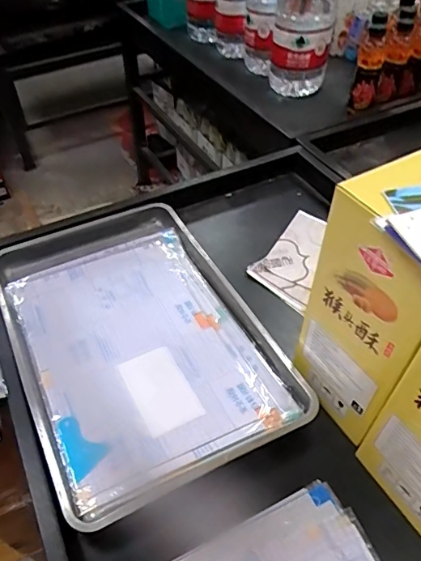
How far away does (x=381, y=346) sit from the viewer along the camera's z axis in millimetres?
535

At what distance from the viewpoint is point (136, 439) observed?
0.641 m

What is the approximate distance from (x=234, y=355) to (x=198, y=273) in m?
0.201

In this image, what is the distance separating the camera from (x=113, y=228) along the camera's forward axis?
3.157 ft

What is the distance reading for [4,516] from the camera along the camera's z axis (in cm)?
82.3

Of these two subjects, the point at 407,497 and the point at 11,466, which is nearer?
the point at 407,497

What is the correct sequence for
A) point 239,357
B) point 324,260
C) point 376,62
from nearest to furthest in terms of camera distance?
point 324,260 < point 239,357 < point 376,62

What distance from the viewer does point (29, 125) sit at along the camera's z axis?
6.585ft

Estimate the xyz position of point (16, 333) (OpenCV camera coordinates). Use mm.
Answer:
(-338, 92, 765)

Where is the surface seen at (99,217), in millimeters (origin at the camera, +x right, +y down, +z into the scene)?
(-232, -130, 955)

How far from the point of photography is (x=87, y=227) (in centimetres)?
94.1

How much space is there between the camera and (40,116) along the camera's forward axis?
2034mm

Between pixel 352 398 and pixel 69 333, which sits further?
pixel 69 333

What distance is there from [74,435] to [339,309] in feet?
1.364

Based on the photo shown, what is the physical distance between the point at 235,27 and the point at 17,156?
1.114 m

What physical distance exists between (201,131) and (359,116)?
25.36 inches

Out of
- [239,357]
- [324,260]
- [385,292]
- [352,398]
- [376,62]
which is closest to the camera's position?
[385,292]

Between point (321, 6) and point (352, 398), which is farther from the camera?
point (321, 6)

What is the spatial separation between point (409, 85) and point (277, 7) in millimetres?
378

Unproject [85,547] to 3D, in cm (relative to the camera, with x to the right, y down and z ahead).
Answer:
(-16.1, 34.5, 54.3)

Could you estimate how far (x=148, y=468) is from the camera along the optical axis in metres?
0.610

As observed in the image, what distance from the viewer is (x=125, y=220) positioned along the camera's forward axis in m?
0.974

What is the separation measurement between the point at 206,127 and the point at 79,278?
3.249 feet
